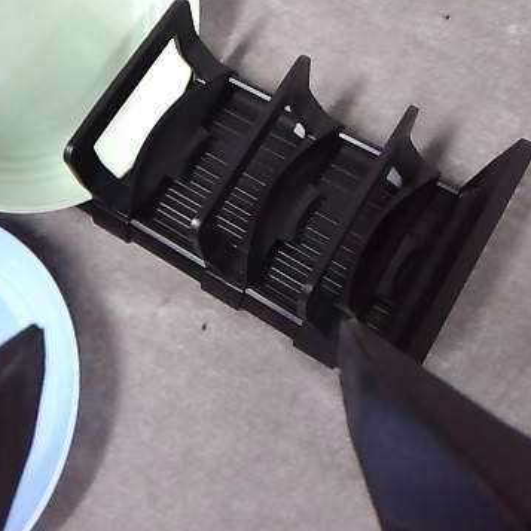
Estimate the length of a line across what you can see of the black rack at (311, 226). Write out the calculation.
Actual span: about 18.1 cm
Opposite edges: (112, 83), (468, 274)
Span in pixels = sqrt((468 - 112)^2 + (274 - 83)^2) = 404 px
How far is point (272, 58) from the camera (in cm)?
41.3
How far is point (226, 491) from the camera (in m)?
0.322
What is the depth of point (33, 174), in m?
0.345
